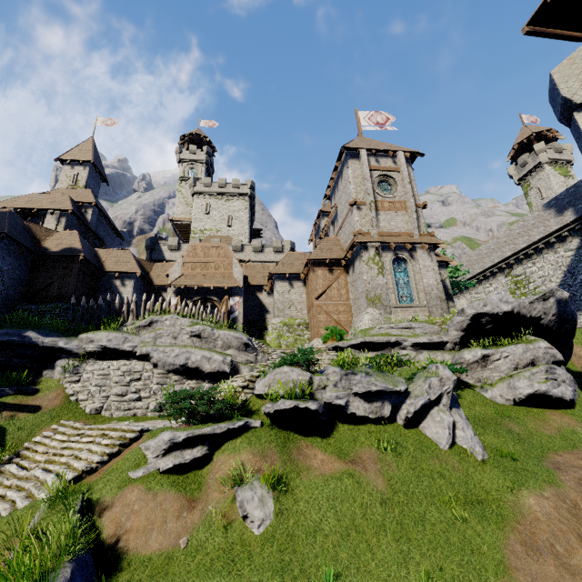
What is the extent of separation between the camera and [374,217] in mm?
22531

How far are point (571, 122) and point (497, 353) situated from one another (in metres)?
10.1

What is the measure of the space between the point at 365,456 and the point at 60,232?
91.7ft

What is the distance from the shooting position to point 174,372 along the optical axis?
15.1m

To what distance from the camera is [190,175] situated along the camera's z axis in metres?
56.8

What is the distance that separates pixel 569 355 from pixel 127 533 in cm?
2181

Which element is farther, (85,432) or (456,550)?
(85,432)

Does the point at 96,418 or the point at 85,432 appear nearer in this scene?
the point at 85,432

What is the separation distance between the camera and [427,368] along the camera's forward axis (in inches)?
426

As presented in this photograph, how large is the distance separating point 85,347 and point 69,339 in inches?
32.3

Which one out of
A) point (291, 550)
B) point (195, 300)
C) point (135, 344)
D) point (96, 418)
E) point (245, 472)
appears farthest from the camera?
point (195, 300)

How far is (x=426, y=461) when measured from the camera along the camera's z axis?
29.8ft

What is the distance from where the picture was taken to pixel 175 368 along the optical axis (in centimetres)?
1502

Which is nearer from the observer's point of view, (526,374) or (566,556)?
(566,556)

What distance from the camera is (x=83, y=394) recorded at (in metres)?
13.9

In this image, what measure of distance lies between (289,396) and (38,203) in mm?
30781

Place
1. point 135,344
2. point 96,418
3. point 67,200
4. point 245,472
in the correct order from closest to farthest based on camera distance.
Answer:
point 245,472 → point 96,418 → point 135,344 → point 67,200

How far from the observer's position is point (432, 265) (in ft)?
71.6

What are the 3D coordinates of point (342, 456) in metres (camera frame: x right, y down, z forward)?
(1.62, 5.19, 9.16)

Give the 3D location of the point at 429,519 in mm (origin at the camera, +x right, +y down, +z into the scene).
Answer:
(3559, 5870, 7469)

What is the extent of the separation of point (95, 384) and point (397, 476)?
1371 cm

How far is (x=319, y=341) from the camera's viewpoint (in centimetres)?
2156

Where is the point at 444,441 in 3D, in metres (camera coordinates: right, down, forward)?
(5.08, 4.99, 9.66)
